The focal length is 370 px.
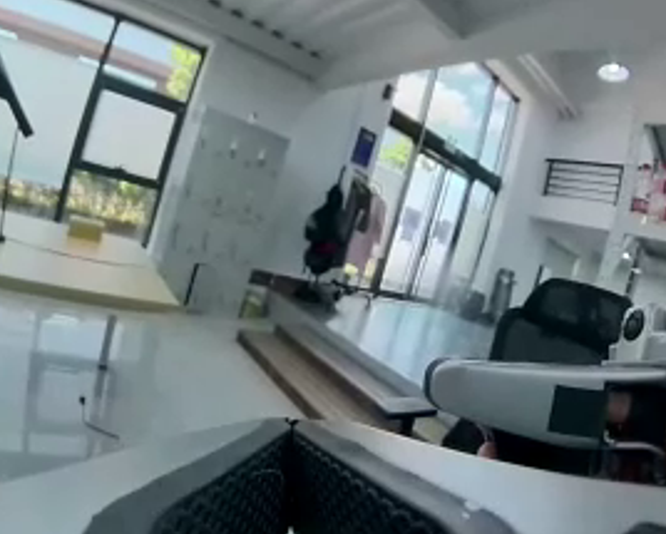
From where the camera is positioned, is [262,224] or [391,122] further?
[391,122]

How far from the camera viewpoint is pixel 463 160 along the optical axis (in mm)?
6089

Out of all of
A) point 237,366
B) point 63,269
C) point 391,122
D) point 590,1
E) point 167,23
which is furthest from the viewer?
point 391,122

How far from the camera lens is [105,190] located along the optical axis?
10.471ft

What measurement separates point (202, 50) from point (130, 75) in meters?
0.792

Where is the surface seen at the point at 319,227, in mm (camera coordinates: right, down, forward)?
(-133, -398, 3734)

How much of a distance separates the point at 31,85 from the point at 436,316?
5.884 meters

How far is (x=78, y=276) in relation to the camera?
977 mm

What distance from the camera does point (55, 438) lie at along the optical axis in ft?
3.992

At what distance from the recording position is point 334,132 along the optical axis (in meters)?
4.195

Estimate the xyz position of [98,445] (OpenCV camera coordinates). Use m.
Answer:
(-0.944, 0.762, 1.299)

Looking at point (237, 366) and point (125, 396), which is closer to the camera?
point (125, 396)

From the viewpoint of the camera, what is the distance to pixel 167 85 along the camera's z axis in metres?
3.253

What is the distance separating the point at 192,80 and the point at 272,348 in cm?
276.3

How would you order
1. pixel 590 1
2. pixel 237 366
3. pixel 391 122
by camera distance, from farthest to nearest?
1. pixel 391 122
2. pixel 237 366
3. pixel 590 1

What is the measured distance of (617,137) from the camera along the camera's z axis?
615.7cm

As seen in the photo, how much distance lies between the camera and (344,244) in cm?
395.2

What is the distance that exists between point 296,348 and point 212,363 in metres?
0.686

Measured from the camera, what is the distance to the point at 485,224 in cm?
699.4

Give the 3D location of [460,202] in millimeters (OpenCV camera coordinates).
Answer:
(2242, -1104, 6402)

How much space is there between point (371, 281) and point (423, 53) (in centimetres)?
344.1

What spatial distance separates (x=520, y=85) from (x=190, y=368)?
7.299 m

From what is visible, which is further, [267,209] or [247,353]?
[267,209]
